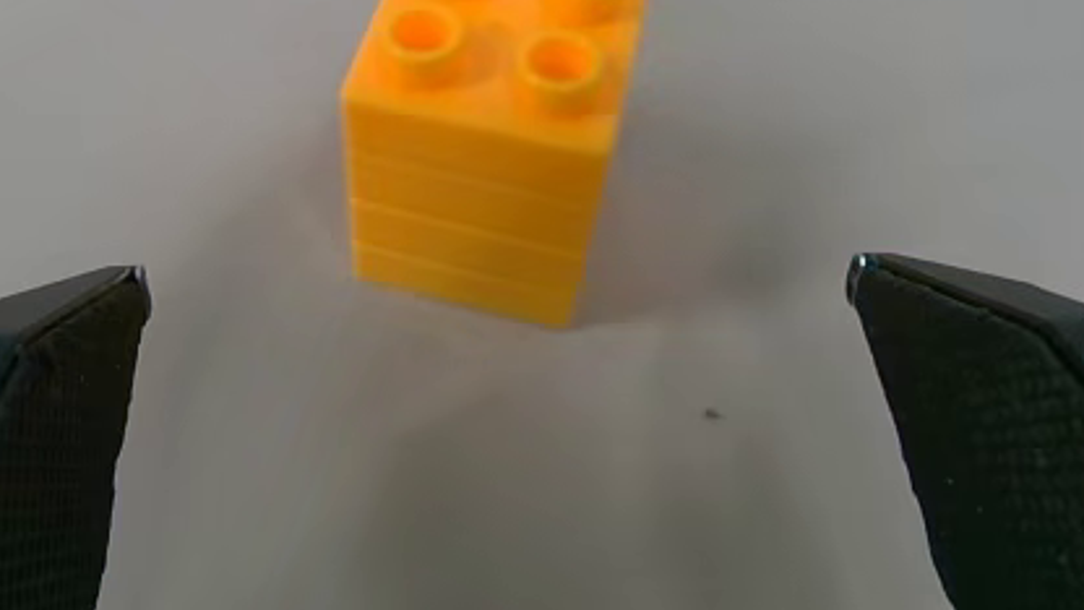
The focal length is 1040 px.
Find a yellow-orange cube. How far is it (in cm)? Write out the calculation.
Location: (493, 123)
Endpoints: (344, 82), (613, 146)
Apparent size = √((613 − 344)² + (146 − 82)²) = 277 px
True size ≈ 3.3 cm
Distance = focal length × true size / apparent size = 1040 × 3.3 / 277 = 12.4 cm
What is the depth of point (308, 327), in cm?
14.7
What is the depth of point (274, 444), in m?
0.134
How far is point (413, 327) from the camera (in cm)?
14.7
